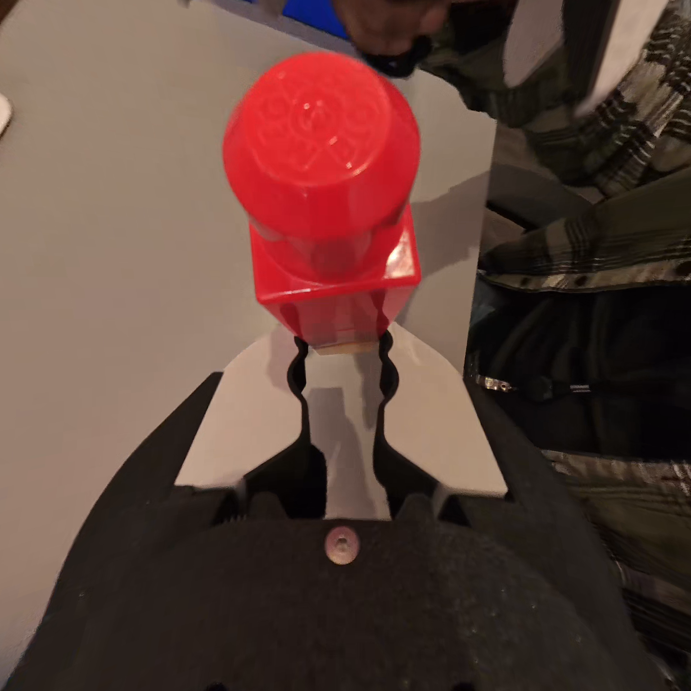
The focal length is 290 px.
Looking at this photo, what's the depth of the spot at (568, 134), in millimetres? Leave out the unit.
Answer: 252
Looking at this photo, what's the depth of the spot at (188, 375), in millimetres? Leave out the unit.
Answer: 272
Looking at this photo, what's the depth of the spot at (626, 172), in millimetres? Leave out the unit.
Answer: 282
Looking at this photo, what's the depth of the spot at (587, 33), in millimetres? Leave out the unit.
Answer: 58
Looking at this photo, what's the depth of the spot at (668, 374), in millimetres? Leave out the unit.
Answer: 228
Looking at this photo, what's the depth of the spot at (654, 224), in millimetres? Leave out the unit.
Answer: 267
